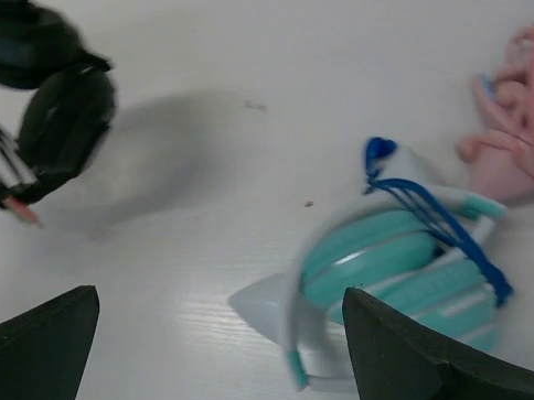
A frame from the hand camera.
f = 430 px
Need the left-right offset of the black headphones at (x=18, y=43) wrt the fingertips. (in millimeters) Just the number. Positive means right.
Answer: -133
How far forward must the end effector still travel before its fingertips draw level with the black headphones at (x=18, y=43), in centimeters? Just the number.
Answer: 18.9
